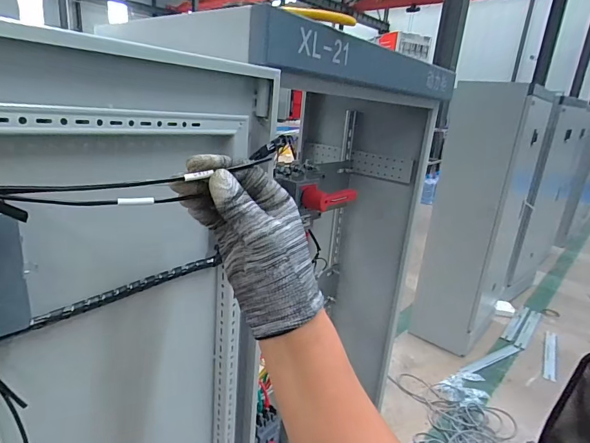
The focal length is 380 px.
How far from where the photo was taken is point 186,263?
0.410 metres

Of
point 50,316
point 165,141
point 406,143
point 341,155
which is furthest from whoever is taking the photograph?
point 341,155

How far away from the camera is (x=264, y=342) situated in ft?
0.938

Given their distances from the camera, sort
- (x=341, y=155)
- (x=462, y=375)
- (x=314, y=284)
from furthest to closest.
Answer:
(x=462, y=375)
(x=341, y=155)
(x=314, y=284)

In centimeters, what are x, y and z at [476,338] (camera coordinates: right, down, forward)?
(112.5, 72.5, 233.6)

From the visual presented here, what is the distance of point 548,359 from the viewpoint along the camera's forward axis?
2318 millimetres

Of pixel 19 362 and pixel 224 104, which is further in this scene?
pixel 224 104

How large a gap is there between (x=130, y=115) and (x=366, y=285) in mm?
838

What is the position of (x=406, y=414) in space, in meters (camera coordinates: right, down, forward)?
(0.570, 0.984, 1.920)

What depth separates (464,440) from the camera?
1758mm

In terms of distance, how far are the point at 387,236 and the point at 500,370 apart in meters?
1.797

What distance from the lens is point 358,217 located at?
3.384 feet

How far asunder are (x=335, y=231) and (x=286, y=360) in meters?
0.794

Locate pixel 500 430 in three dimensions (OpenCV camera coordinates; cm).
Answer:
(102.4, 104.0, 188.0)

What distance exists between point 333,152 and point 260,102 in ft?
2.043

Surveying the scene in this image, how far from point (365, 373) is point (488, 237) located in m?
1.309

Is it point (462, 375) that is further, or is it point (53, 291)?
point (462, 375)

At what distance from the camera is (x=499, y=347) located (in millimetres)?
2428

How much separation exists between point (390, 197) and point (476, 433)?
1530mm

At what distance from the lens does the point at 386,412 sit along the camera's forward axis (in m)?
1.945

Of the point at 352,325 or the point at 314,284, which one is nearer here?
the point at 314,284

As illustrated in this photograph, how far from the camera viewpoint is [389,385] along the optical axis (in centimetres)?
207.7

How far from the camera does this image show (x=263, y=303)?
0.881ft
